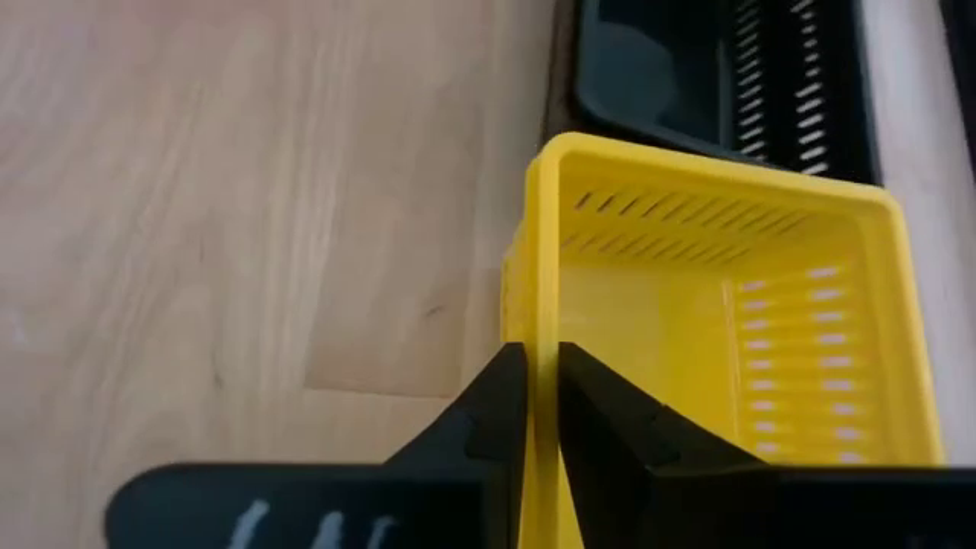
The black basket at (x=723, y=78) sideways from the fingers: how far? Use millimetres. Right 98 millimetres.
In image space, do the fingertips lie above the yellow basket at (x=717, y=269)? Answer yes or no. No.
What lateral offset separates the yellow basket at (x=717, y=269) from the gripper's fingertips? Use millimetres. Right 72 millimetres.
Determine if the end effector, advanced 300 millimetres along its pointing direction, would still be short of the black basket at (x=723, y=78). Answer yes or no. No.
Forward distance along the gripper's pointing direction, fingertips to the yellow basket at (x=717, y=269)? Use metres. 0.072 metres.
